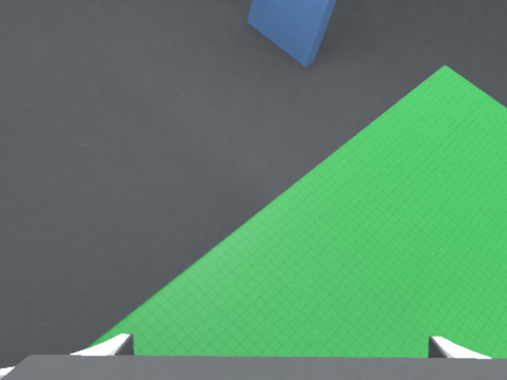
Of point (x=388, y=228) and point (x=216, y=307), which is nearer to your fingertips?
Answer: point (x=216, y=307)
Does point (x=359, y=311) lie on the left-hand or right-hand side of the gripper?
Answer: right
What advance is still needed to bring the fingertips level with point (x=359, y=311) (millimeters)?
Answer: ~307 millimeters
